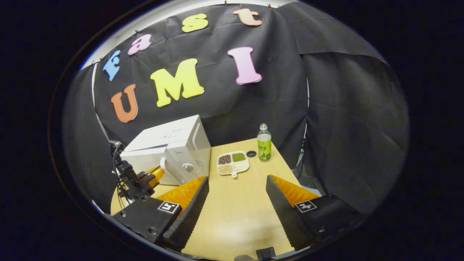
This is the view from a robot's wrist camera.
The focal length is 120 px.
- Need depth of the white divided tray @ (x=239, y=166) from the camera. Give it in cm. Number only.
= 53
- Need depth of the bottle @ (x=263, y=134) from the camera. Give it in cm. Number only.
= 45
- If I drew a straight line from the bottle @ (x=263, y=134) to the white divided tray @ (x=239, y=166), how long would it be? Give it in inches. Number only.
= 8
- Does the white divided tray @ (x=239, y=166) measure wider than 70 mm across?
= Yes
